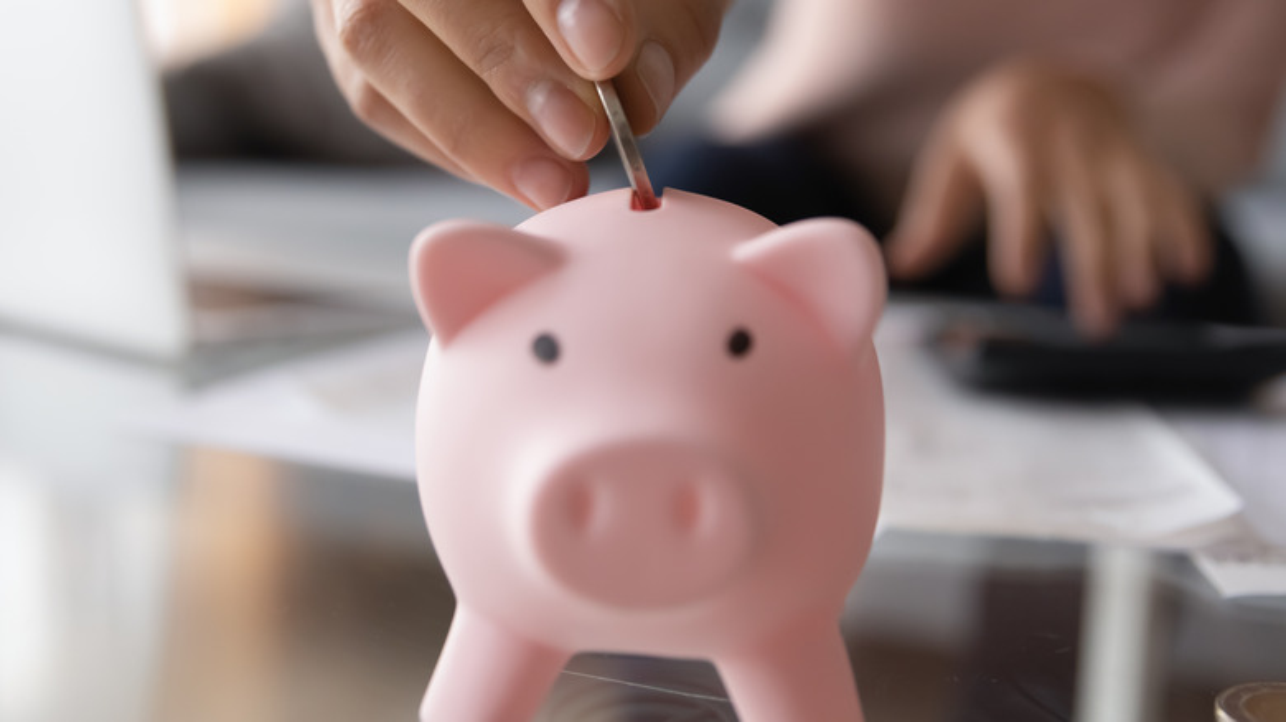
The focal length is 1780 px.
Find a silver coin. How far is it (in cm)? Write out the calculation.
Pixel: (627, 147)
Endpoints: (602, 81), (650, 208)
Apparent size = sqrt((650 - 602)**2 + (208 - 81)**2) = 136 px
Real size ~ 2.0 cm
Depth = focal length * real size / apparent size = 1780 * 2.0 / 136 = 26.2 cm
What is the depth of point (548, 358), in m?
0.240
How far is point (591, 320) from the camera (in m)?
0.239
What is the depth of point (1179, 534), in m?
0.338
